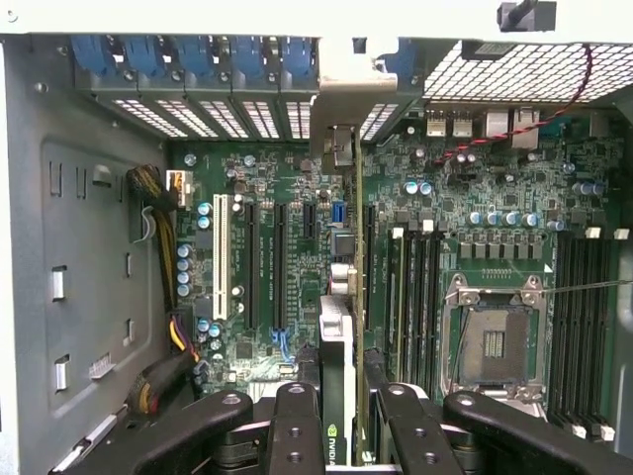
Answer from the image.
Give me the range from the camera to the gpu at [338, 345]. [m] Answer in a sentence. Measured from the camera, the gpu at [338, 345] is 0.13 metres away.
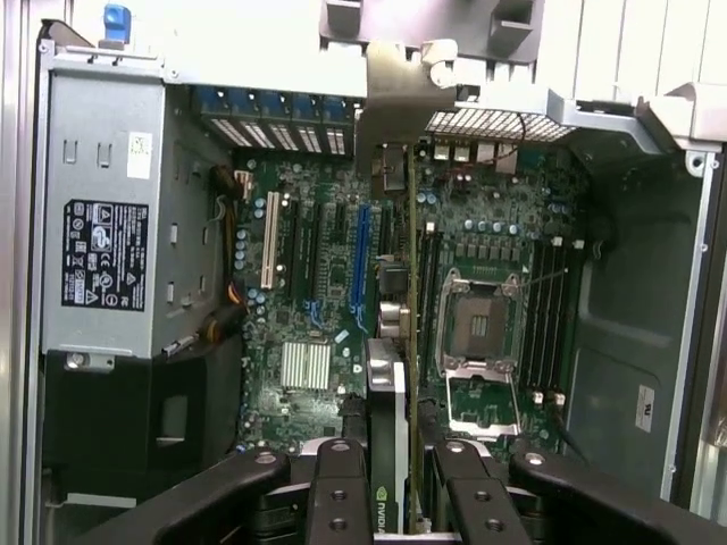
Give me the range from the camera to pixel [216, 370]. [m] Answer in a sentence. Measured from the camera, pixel [216, 370] is 0.33 metres away.
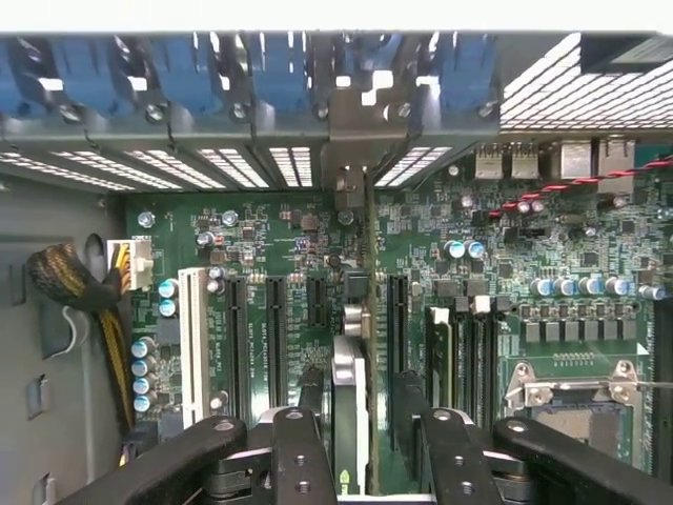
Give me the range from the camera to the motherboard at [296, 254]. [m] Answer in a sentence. Measured from the camera, the motherboard at [296, 254] is 0.21 metres away.
